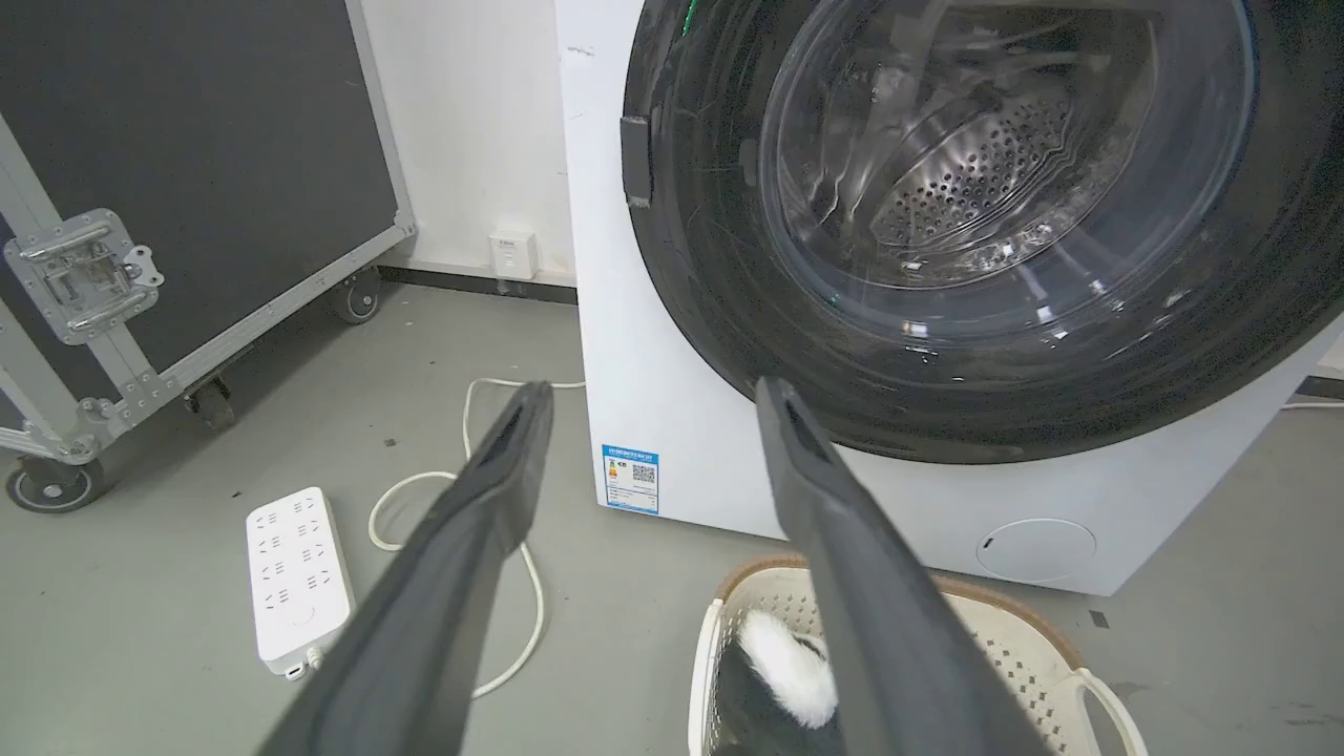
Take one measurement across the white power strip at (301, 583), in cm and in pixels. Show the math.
Physical span ≈ 10.9 cm
Edge pixels: (252, 588), (346, 579)
Apparent span = √((346 - 252)² + (588 - 579)²) = 94 px
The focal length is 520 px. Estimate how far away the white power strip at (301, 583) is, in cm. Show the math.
Depth = focal length × physical span / apparent span = 520 × 10.9 / 94 = 60.3 cm
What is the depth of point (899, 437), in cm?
43.7
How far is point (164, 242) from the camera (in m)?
0.64
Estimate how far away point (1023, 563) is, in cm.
55.6
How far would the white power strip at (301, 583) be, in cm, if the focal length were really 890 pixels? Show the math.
Depth = focal length × physical span / apparent span = 890 × 10.9 / 94 = 103.2 cm
